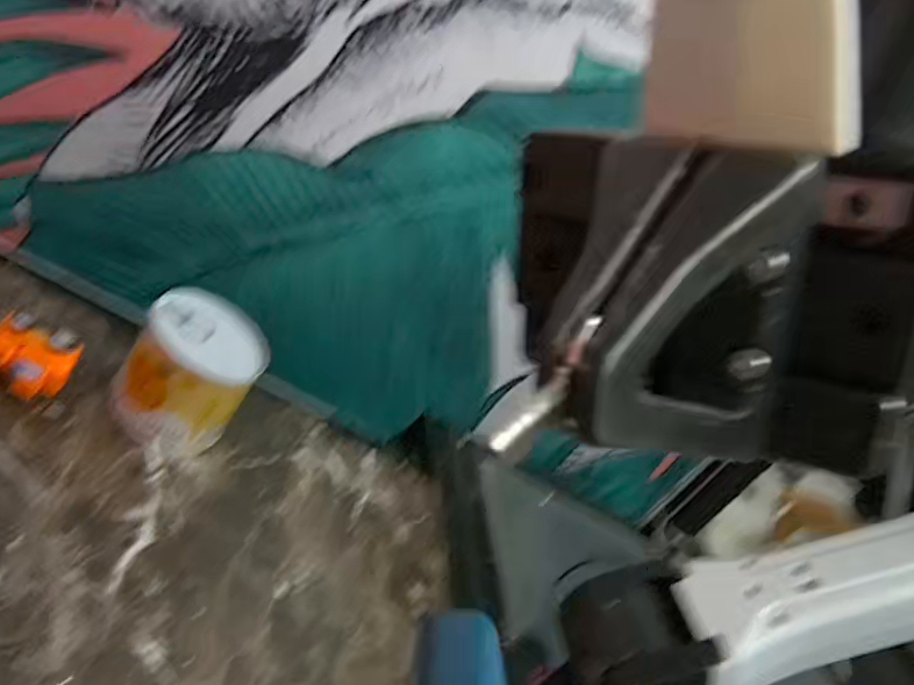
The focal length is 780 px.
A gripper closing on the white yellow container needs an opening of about 7 centimeters.
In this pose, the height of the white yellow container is 6 centimeters.
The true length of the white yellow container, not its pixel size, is 9 centimeters.
